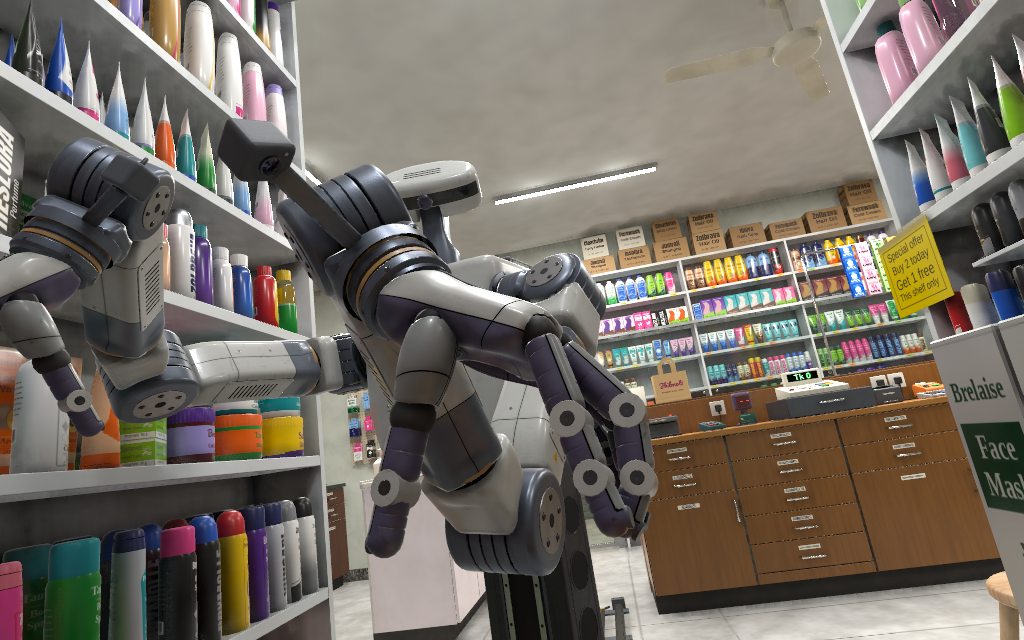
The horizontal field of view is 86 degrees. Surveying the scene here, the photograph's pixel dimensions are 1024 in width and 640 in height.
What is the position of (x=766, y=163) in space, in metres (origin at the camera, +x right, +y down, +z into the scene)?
(1.983, -1.219, 4.267)

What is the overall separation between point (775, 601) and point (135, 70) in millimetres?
3217

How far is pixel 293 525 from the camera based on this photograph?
114.7cm

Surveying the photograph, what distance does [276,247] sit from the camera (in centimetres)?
130.2

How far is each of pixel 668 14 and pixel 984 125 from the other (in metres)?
2.002

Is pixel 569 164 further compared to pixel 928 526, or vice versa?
pixel 569 164

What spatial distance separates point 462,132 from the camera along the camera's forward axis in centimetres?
326.2

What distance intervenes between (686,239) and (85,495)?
4.707 metres

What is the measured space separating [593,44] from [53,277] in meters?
2.749

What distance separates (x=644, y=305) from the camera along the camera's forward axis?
4981 mm

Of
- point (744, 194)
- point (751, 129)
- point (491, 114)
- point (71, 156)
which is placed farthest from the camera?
point (744, 194)

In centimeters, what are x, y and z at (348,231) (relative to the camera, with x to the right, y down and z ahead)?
(-9.2, -5.0, 30.8)

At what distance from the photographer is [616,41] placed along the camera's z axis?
106.43 inches

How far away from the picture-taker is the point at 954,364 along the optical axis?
0.232 meters

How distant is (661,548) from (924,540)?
122.0cm

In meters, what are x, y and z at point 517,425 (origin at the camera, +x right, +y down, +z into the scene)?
(0.006, 0.111, 0.578)

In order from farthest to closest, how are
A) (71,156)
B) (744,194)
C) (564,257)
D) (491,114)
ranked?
(744,194), (491,114), (564,257), (71,156)

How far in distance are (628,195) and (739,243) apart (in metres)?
1.154

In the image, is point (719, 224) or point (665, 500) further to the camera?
point (719, 224)

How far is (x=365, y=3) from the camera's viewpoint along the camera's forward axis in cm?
226.7

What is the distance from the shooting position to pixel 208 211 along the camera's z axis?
1092 mm

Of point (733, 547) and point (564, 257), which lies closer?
point (564, 257)

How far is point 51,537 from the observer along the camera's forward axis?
819 mm
